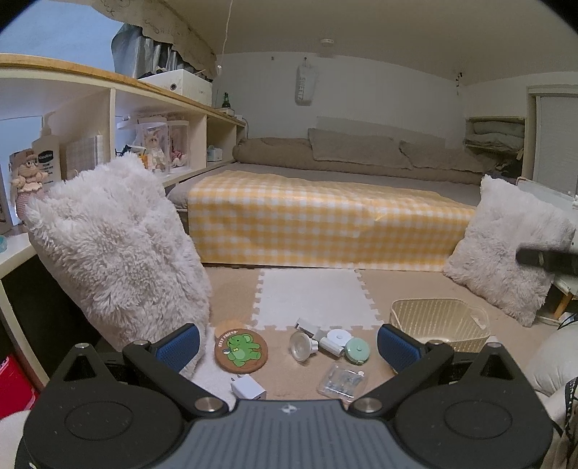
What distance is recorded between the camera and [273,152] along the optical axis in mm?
1718

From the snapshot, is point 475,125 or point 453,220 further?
point 475,125

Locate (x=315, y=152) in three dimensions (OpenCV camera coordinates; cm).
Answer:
(19.0, -75.4, 172.1)

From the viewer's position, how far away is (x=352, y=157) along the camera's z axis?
1.719 metres

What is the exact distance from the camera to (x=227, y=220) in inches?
29.47

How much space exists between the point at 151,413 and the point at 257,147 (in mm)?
1870

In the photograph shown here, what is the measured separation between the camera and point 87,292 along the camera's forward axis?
0.845ft

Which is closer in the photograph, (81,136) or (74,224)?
(74,224)

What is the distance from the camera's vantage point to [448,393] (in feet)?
0.188

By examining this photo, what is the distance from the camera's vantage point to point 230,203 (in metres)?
0.724

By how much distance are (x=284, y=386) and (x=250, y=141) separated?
5.565 feet

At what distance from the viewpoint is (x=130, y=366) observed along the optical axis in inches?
3.14

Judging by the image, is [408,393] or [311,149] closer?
[408,393]

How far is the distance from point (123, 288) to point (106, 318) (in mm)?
45

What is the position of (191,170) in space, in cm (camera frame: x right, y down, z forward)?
(-39.0, -37.3, 99.5)

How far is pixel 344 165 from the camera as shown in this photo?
1.704 m

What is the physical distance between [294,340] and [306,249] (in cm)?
35.7

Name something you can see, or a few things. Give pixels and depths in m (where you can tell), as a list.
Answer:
- round cork coaster (241, 348): 0.468 m
- yellow checked cover (324, 219): 0.734 m
- clear plastic packet (342, 378)
- white charger plug (249, 389): 0.376 m
- white round case (340, 336): 0.508 m
- beige mat (289, 378): 0.425 m
